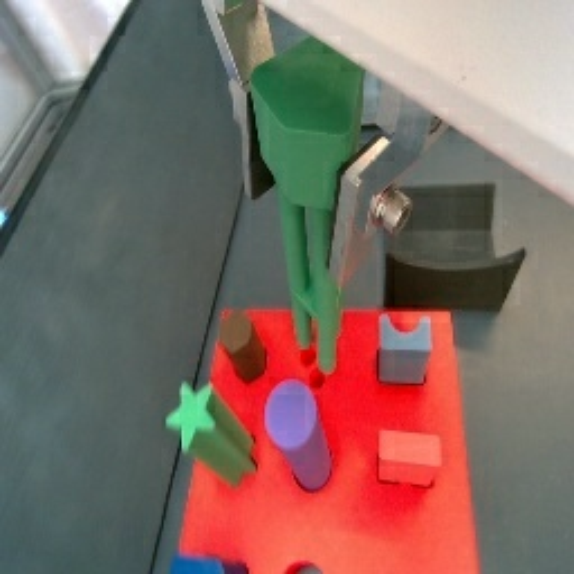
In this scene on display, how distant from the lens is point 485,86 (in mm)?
64

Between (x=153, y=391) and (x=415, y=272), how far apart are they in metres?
0.29

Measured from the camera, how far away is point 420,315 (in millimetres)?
332

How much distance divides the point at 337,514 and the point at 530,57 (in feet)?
0.90

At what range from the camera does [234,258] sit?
1.558 ft

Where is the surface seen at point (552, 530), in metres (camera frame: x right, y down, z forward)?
(0.222, 0.148, 0.285)

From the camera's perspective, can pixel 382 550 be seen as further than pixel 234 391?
No

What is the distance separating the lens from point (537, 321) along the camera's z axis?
35.5 cm

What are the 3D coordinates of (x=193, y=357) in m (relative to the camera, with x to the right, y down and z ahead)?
(-0.101, 0.060, 0.410)

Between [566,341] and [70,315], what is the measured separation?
0.49m

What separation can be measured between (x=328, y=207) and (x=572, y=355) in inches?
13.45

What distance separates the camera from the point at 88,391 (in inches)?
13.21

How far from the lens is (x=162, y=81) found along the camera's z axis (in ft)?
1.56

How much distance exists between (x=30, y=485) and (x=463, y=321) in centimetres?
42.4

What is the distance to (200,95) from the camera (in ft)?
1.68

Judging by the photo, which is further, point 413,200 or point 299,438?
point 413,200

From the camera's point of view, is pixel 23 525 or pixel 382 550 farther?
pixel 23 525

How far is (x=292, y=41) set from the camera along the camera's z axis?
521 mm

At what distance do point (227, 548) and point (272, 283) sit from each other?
0.759 ft

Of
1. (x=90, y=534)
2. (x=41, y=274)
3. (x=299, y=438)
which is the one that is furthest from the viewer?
(x=41, y=274)

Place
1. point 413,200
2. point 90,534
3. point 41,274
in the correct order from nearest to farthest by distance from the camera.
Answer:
1. point 90,534
2. point 41,274
3. point 413,200

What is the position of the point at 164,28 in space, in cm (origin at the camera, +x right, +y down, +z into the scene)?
(-16.6, -28.2, 50.0)

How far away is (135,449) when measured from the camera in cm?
34.9
